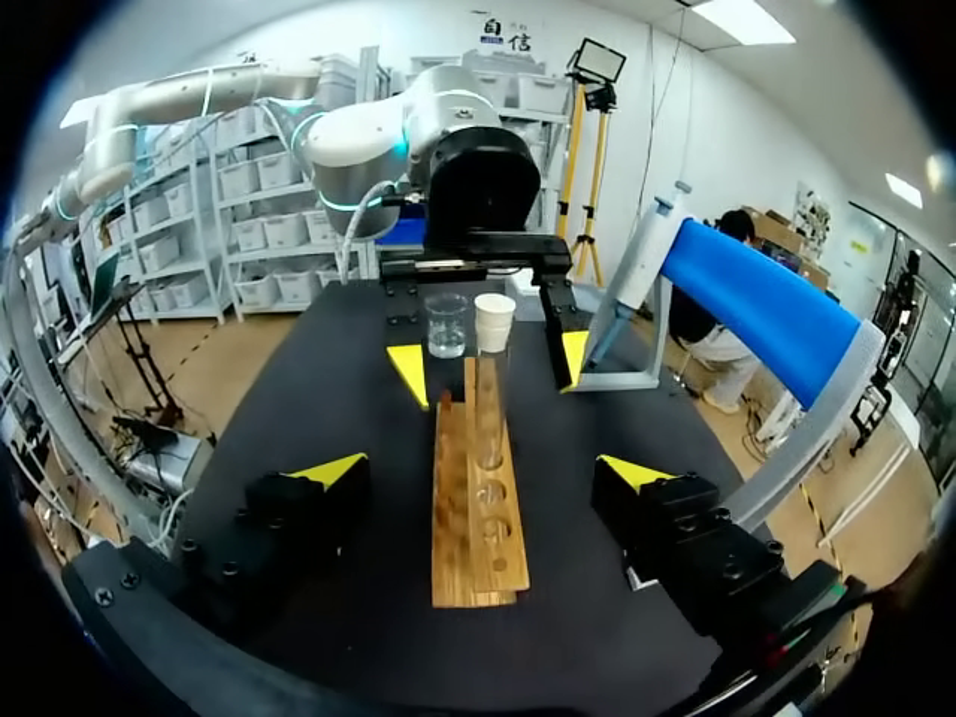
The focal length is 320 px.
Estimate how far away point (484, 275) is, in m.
0.23
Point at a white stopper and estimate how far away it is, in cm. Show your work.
Pixel: (493, 306)
Endpoints: (495, 295), (495, 351)
Span in the image = 351 - 295 = 56 px
Actual span ≈ 3.0 cm
Distance = focal length · actual span / span in the image = 320 · 3.0 / 56 = 17.1 cm
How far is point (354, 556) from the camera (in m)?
0.22
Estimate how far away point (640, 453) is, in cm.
34.0
